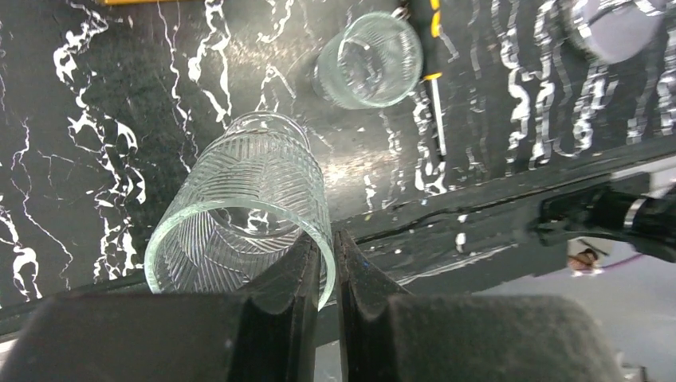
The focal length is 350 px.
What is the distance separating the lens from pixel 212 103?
13.23 inches

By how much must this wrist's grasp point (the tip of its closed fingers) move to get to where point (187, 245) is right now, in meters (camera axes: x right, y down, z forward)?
(-0.061, 0.005, 0.002)

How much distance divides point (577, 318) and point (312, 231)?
0.306 ft

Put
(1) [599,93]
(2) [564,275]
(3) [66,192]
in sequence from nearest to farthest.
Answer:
(3) [66,192] → (1) [599,93] → (2) [564,275]

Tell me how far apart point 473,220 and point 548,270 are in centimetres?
16.6

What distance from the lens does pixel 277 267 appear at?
0.097 meters

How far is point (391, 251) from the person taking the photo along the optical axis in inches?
16.99

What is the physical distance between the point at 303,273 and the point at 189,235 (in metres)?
0.083

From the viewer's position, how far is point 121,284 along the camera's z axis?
13.76 inches

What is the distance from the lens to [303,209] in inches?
4.77

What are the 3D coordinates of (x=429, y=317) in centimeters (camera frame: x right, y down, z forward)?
(0.9, 1.2, 3.2)

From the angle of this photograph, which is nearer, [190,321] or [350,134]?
[190,321]

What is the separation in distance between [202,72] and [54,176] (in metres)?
0.165

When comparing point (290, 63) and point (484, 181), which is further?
point (484, 181)

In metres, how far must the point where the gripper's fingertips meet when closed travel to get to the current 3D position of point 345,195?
0.247

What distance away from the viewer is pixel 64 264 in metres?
0.331

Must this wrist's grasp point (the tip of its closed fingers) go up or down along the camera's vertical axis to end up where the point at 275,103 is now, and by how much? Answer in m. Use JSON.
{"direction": "up", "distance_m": 0.110}

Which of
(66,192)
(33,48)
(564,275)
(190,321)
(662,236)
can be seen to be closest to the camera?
(190,321)

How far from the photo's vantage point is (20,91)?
0.961 feet

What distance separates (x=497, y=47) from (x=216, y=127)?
0.337 m

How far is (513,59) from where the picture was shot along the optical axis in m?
0.416

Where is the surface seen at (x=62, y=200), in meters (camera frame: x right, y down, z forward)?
(-0.252, 0.005, 0.319)

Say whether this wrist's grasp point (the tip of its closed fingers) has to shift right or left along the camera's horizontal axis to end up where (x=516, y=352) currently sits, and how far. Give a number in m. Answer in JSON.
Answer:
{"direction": "right", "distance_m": 0.019}

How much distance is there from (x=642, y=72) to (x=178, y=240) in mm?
627

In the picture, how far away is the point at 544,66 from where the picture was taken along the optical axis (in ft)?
1.410

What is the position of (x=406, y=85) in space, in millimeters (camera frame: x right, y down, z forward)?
(59, -86, 270)

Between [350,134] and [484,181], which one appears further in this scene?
[484,181]
